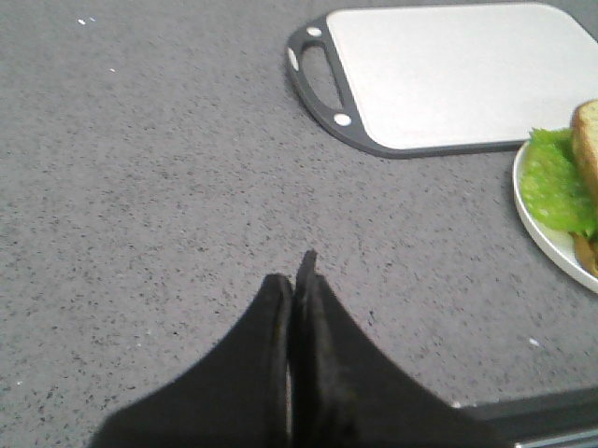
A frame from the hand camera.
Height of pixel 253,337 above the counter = 20cm.
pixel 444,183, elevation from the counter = 0cm.
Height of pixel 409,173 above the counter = 0cm.
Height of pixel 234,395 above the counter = 21cm.
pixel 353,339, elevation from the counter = 20cm.
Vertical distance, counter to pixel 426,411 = 22cm.
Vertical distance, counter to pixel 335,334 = 20cm.
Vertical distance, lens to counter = 28cm.
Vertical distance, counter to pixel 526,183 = 2cm.
